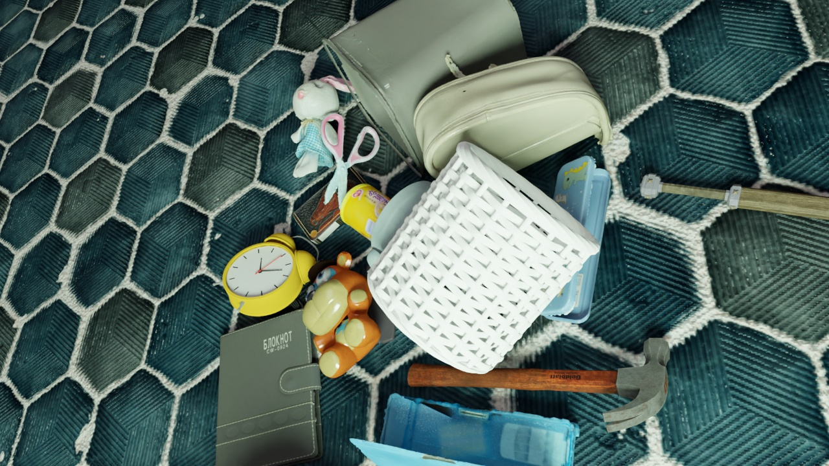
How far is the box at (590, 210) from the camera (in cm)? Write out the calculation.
Edge pixels: (588, 156), (561, 321)
True size ≈ 20.6 cm
Size in the image = √((588 - 561)² + (321 - 156)²) = 167 px
Focal length ≈ 590 px
Distance = focal length × true size / size in the image = 590 × 20.6 / 167 = 72.8 cm
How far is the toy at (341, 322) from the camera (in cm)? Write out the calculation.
Edge pixels: (346, 252), (328, 377)
True size ≈ 17.0 cm
Size in the image = √((346 - 328)² + (377 - 252)²) = 126 px
Distance = focal length × true size / size in the image = 590 × 17.0 / 126 = 79.6 cm
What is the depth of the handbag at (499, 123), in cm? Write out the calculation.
Edge pixels: (412, 123), (605, 107)
True size ≈ 24.9 cm
Size in the image = √((605 - 412)² + (123 - 107)²) = 194 px
Distance = focal length × true size / size in the image = 590 × 24.9 / 194 = 75.7 cm
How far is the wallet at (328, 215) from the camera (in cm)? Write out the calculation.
Edge pixels: (303, 233), (364, 179)
True size ≈ 12.6 cm
Size in the image = √((364 - 303)² + (233 - 179)²) = 81 px
Distance = focal length × true size / size in the image = 590 × 12.6 / 81 = 91.8 cm
